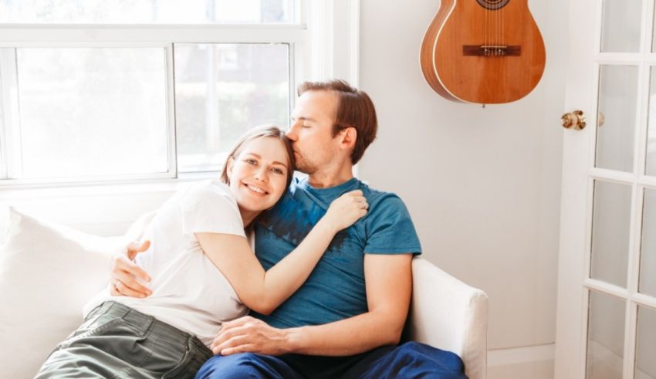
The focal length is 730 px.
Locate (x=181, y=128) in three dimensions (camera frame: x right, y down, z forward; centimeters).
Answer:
(-52, -22, 260)

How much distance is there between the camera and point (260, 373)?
158cm

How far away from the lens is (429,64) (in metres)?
2.40

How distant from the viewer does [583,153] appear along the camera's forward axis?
2355 mm

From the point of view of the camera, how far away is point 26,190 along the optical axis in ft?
8.00

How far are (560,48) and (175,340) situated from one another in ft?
6.05

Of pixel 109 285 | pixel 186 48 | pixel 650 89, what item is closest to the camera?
pixel 109 285

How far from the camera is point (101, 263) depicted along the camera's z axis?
1.98 meters

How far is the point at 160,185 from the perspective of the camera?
252 centimetres

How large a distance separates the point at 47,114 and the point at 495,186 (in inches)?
63.5

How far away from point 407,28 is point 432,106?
29 cm

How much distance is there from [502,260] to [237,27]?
4.28ft

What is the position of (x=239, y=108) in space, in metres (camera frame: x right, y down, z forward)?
(-0.32, -0.29, 2.63)

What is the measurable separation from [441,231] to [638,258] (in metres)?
0.71

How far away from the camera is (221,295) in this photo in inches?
70.7

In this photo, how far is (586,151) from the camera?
2340 mm

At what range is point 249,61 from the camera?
262 cm

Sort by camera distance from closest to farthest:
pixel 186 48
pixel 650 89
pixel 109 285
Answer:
pixel 109 285 → pixel 650 89 → pixel 186 48

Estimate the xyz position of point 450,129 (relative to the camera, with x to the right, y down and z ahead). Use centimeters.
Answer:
(44, -22, 266)

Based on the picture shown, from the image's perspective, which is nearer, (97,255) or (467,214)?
(97,255)

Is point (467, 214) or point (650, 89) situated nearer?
point (650, 89)

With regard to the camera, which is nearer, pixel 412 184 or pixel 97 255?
pixel 97 255

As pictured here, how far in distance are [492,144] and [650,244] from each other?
2.33ft
